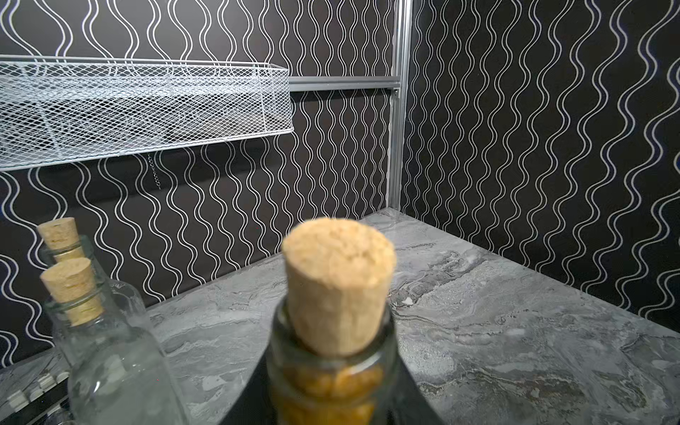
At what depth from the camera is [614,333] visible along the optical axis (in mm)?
389

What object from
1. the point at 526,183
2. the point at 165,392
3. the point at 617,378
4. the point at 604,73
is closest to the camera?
the point at 165,392

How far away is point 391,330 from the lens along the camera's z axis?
60 mm

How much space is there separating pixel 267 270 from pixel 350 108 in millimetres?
486

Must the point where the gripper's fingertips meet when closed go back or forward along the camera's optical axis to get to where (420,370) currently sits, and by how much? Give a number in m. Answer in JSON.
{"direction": "forward", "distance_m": 0.254}

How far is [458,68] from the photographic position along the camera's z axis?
61.8cm

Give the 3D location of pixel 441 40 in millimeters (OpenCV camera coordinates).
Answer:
(285, -401, 639)

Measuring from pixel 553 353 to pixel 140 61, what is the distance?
2.650 ft

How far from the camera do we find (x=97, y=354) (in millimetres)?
166

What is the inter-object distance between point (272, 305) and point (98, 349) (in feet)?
1.04

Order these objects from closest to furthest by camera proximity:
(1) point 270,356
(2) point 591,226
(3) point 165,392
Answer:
(1) point 270,356 → (3) point 165,392 → (2) point 591,226

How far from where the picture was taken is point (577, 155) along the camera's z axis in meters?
0.47

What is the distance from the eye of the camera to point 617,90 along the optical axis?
0.41 metres

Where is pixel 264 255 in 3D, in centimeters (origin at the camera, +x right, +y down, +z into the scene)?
(-19.5, 14.1, 65.8)

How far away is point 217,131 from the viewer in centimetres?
38.5

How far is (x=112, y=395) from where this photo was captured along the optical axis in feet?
0.56

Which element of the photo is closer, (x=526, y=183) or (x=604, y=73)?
(x=604, y=73)

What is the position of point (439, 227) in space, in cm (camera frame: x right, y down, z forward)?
(34.8, 8.2, 79.0)

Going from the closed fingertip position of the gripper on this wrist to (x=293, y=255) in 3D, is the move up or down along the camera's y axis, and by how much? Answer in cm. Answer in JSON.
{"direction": "up", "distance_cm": 3.9}

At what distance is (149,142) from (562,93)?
2.411ft

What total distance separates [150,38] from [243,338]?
1.673ft

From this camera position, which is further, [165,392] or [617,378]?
[617,378]

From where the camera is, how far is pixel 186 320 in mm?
440

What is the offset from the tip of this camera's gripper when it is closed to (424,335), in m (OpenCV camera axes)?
(0.149, 0.161, 0.302)

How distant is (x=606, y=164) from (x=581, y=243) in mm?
159

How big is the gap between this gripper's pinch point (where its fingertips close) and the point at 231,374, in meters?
0.36

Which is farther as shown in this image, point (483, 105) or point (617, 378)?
point (483, 105)
